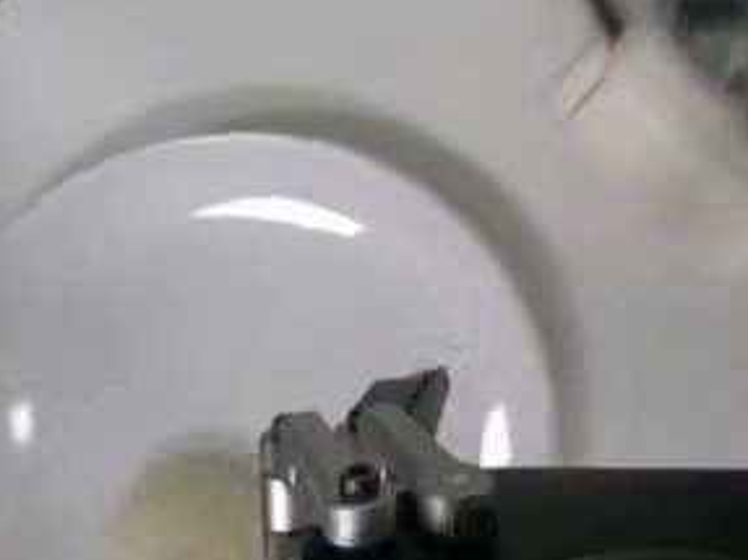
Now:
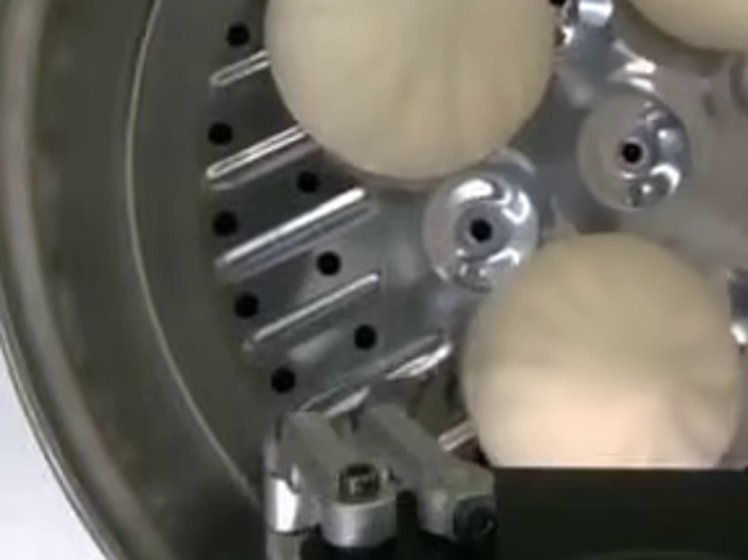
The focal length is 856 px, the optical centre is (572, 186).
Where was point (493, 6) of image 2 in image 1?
out of view
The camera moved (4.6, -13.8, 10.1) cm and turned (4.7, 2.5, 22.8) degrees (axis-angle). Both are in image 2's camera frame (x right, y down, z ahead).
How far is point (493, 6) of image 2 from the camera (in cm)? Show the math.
Match in image 1: out of view, so can't triangulate
Depth ≈ 21.1 cm
